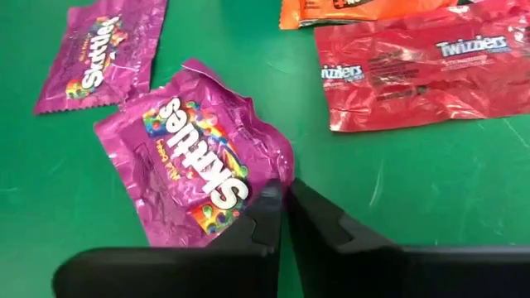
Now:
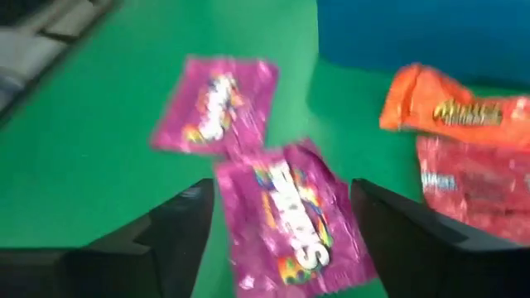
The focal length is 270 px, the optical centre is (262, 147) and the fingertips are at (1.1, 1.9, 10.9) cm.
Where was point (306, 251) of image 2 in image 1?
[221, 190]
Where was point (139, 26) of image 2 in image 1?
out of view
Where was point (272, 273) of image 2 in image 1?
[190, 227]
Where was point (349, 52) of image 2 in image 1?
out of view
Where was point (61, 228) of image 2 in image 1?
out of view
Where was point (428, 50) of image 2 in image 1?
out of view
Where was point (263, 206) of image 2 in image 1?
[160, 157]
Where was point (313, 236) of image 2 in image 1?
[223, 172]
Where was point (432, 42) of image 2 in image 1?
out of view
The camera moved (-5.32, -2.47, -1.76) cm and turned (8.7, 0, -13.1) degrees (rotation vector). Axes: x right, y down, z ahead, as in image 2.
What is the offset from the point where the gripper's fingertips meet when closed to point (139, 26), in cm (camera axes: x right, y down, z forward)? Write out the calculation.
In image 1: out of view, so can't triangulate
Depth by eye ≈ 25.2 cm
Right of the camera ≈ -11.6 cm
Down from the camera ≈ -11.4 cm
From the fingertips = (right, down, depth) - fingertips = (-11.6, -11.4, 25.2) - (1.1, 1.9, 10.9) = (-12.7, -13.3, 14.3) cm
Between the fingers? no
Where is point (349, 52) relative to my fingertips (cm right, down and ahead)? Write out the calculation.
In image 1: out of view, so can't triangulate
Depth by eye ≈ 18.7 cm
Right of the camera = (x - centre x) * depth / focal length = (349 - 262) * 18.7 / 270 = 6.0 cm
Down from the camera = (y - centre y) * depth / focal length = (52 - 147) * 18.7 / 270 = -6.6 cm
From the fingertips = (right, down, depth) - fingertips = (6.0, -6.6, 18.7) - (1.1, 1.9, 10.9) = (4.9, -8.5, 7.8) cm
Between the fingers? no
